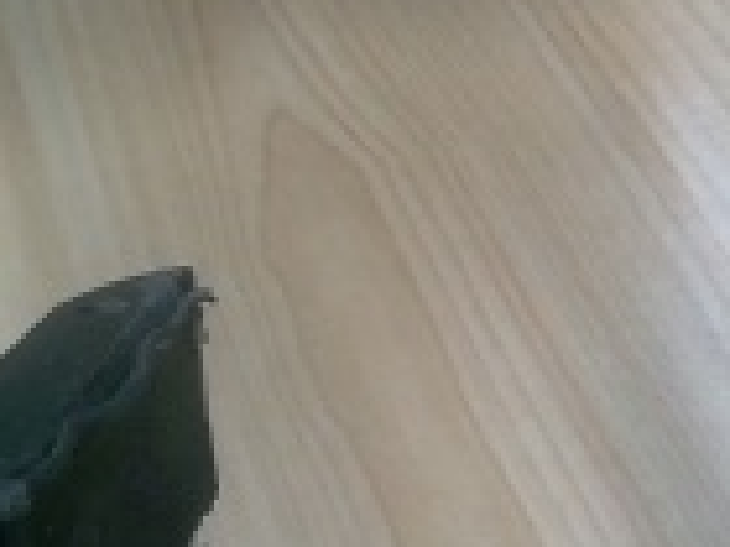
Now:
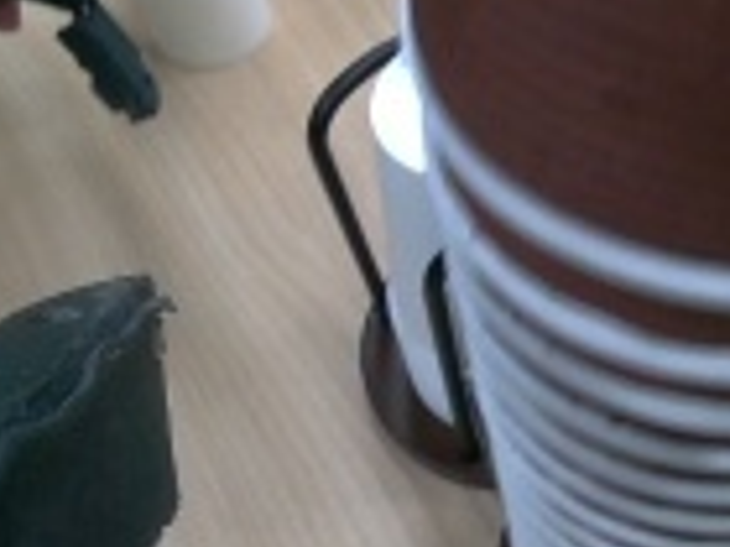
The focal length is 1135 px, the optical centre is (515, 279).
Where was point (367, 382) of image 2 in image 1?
out of view
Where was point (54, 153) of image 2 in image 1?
out of view
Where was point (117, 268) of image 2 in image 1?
out of view
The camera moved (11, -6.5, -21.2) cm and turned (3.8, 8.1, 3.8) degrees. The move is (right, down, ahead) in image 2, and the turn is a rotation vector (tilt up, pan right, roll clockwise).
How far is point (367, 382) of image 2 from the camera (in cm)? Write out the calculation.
Match in image 1: out of view, so can't triangulate
Depth ≈ 41.5 cm
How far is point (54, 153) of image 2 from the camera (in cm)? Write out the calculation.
Match in image 1: out of view, so can't triangulate
Depth ≈ 49.5 cm
